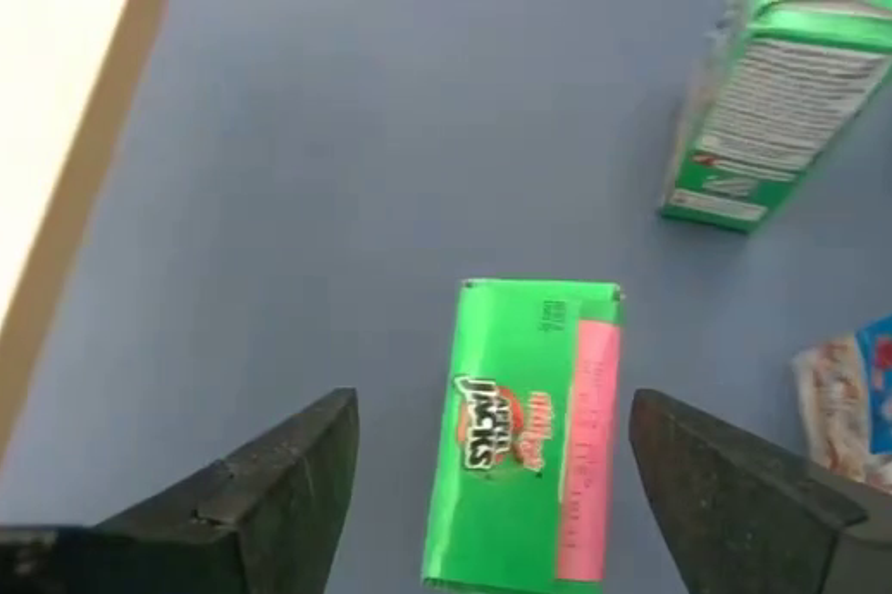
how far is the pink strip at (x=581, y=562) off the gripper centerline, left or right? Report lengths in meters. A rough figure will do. 0.02 meters right to line up with the pink strip at (x=581, y=562).
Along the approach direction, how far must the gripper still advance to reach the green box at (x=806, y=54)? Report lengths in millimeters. Around 61 millimeters to go.
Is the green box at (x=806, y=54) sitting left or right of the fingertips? Right, that's it.
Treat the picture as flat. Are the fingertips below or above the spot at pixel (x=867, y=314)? In the picture, the fingertips are below the spot at pixel (x=867, y=314).
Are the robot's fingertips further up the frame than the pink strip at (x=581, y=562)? Yes.
